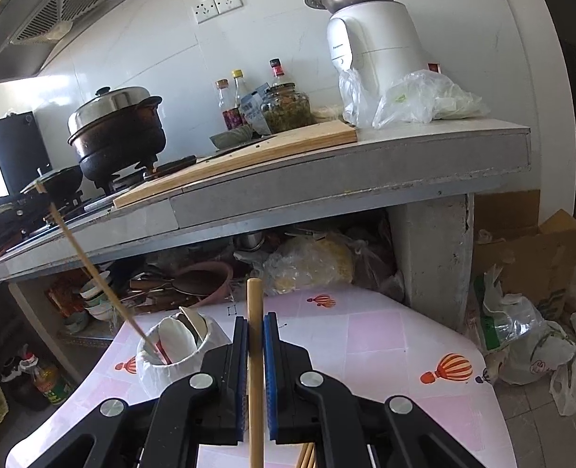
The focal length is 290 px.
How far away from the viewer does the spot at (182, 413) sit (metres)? About 0.060 m from the camera.
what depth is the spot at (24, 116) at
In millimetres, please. I'd estimate 887 mm.
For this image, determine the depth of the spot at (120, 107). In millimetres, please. Its depth is about 595 mm.
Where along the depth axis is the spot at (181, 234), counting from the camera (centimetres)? 51.2 cm.
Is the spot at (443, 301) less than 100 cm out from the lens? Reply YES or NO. YES
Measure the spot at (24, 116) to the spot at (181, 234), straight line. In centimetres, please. They're about 129.3 cm apart.
